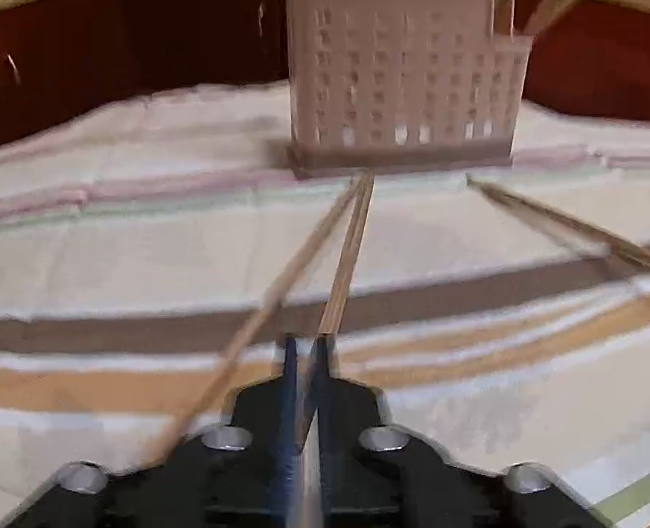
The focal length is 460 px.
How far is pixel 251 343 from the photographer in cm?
20.5

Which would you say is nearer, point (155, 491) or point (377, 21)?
point (155, 491)

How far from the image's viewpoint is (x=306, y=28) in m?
0.264

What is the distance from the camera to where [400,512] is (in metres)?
0.065

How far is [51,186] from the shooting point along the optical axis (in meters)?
0.323

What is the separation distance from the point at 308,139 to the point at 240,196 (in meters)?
0.063

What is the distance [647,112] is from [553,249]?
61.6 cm

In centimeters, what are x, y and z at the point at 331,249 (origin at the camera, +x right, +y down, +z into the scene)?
(0.4, -0.8, 26.2)

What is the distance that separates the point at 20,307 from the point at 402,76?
28.1 centimetres

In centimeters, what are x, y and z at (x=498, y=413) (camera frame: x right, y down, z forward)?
(7.3, 6.3, 17.6)

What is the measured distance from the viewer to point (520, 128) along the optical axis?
41.9 cm

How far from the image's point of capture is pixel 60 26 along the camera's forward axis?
2.158ft

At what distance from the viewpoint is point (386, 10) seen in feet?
0.843

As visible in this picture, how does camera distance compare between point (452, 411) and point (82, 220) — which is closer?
point (452, 411)

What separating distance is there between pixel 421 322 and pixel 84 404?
6.30 inches

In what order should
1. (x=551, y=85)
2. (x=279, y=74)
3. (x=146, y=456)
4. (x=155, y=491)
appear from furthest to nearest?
(x=279, y=74) > (x=551, y=85) > (x=146, y=456) > (x=155, y=491)

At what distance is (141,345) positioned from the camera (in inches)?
7.91

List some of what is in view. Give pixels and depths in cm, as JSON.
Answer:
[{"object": "striped tablecloth", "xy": [10, 276], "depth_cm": 23.4}, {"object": "wooden chopstick", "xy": [348, 261], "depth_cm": 25.2}, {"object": "pale perforated utensil basket", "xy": [404, 90], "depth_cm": 29.6}]
